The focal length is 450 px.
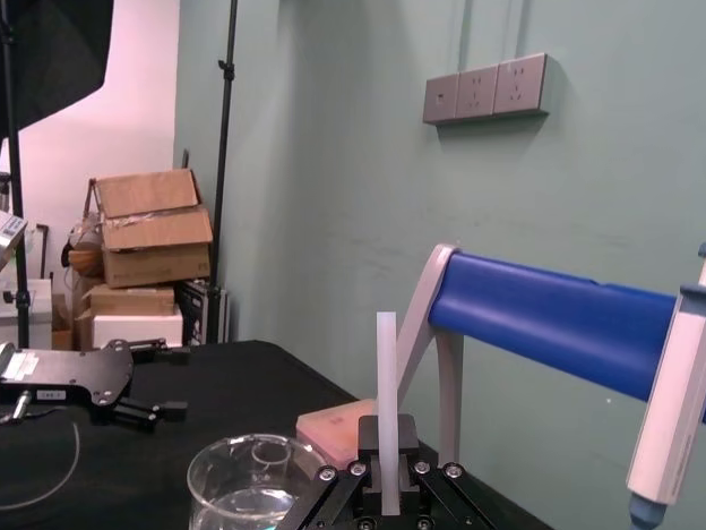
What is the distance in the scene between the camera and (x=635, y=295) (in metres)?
0.29

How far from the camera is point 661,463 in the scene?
0.23 meters

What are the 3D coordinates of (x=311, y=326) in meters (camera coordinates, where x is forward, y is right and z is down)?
(1.353, -0.125, 0.187)

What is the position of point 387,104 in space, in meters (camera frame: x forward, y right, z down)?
(1.075, 0.083, -0.386)

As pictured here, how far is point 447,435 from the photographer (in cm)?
47.4

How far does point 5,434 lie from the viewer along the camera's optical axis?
1.665ft

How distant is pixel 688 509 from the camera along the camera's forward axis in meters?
0.57

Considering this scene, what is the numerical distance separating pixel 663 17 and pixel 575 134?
0.18 metres

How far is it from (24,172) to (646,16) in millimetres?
2644

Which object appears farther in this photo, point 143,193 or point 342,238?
point 143,193

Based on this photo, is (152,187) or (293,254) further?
(152,187)

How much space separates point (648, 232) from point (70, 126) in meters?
2.63

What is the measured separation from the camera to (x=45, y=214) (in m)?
2.34

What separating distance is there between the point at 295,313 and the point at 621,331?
1.21 metres

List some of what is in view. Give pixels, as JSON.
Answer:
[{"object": "stirring rod", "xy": [386, 375]}]

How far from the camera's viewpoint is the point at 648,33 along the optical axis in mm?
619

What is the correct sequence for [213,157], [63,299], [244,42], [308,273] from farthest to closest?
[63,299]
[213,157]
[244,42]
[308,273]

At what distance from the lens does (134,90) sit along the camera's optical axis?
2.46 m
